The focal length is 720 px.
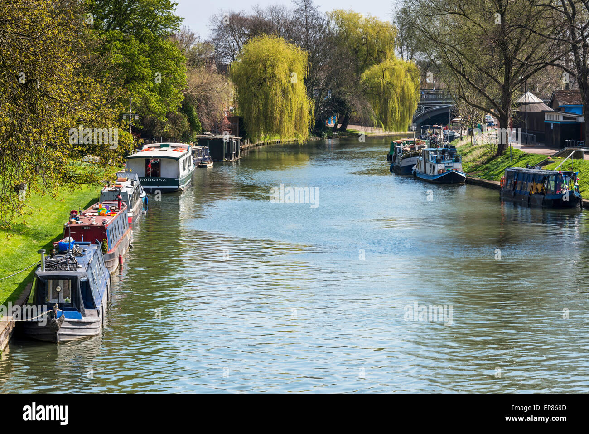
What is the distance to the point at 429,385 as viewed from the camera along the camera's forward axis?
57.2 ft

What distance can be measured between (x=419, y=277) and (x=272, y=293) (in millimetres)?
6149

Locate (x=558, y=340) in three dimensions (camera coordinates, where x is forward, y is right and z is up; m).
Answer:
(20.64, 7.60, -3.55)

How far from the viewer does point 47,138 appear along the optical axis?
2686cm

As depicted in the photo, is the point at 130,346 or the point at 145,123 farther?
the point at 145,123

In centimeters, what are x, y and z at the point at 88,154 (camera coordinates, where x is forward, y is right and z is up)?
(3822, -1101, 331)

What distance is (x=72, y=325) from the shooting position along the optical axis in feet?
66.6

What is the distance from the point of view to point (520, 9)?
55844 millimetres

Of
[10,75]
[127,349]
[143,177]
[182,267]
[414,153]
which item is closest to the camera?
[127,349]

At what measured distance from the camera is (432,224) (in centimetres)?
4081

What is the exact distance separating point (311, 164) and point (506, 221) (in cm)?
3775

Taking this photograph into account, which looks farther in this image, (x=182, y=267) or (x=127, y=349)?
(x=182, y=267)

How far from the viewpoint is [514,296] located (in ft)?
83.1

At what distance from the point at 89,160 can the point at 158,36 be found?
31223mm

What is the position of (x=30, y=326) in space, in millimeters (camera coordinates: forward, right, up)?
(19984, -7360, -3045)

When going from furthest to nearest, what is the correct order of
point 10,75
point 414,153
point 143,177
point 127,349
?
point 414,153, point 143,177, point 10,75, point 127,349

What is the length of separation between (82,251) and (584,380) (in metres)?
15.1

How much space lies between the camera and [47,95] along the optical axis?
25375mm

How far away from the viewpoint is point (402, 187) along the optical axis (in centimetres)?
5875

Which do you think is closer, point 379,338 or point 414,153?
point 379,338

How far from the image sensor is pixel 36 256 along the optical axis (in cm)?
2870

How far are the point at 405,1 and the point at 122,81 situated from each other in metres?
26.5

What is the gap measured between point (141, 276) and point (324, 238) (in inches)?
447
